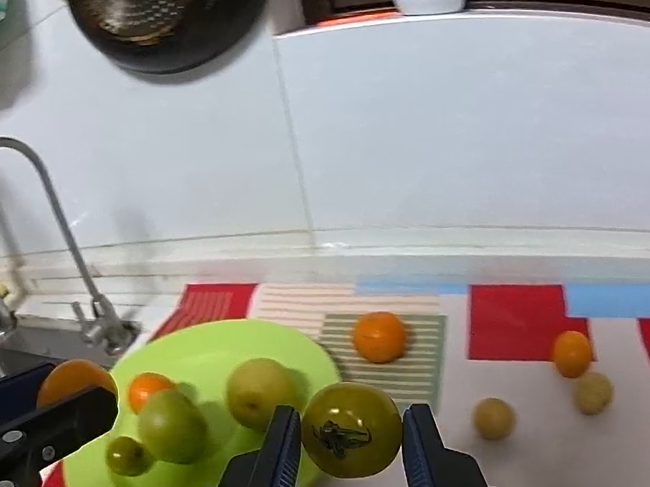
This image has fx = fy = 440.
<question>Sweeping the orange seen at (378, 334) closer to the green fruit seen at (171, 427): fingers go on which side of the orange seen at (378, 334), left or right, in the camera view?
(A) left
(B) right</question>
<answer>B</answer>
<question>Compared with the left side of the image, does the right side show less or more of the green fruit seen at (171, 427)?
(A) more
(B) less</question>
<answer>B</answer>
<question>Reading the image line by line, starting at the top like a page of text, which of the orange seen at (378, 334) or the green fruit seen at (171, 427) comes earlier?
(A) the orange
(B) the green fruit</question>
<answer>A</answer>
